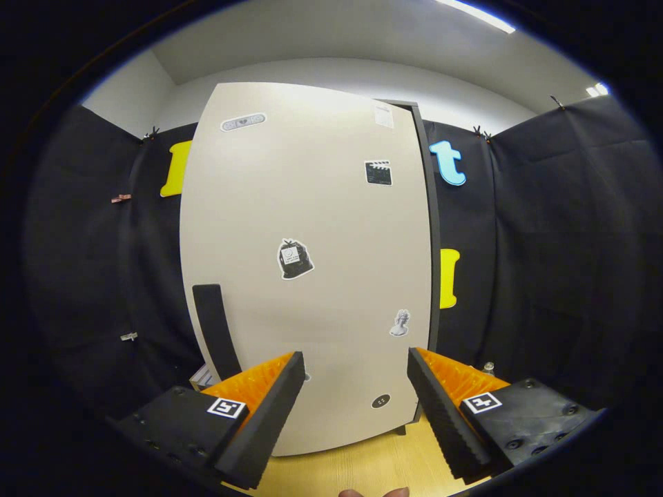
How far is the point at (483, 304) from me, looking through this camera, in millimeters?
roughly 974 mm
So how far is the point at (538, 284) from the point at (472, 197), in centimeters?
roughly 60.9 cm
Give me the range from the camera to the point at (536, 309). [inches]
roughly 27.4 in
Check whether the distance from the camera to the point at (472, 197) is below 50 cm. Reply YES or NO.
NO
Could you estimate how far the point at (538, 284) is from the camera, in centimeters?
roughly 70.9 cm
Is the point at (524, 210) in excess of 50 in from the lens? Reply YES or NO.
NO
